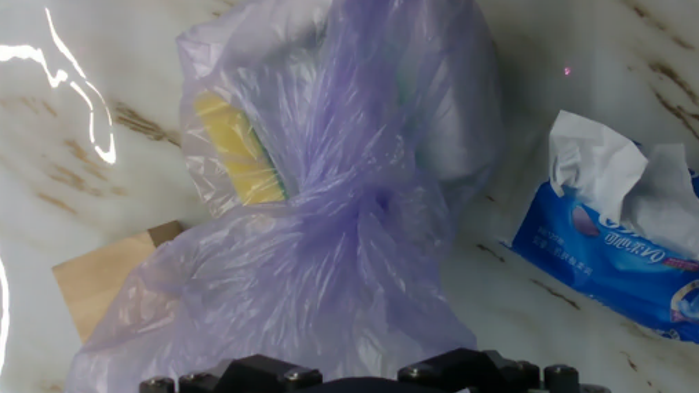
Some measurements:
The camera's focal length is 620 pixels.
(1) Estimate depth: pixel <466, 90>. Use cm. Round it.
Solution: 32 centimeters
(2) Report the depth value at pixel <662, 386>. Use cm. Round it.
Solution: 42 centimeters
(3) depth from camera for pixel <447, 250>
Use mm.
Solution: 310 millimeters
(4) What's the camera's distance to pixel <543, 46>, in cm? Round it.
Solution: 42 centimeters
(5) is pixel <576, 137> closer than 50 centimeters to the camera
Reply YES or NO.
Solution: YES
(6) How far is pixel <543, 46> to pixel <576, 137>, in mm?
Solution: 93 millimeters
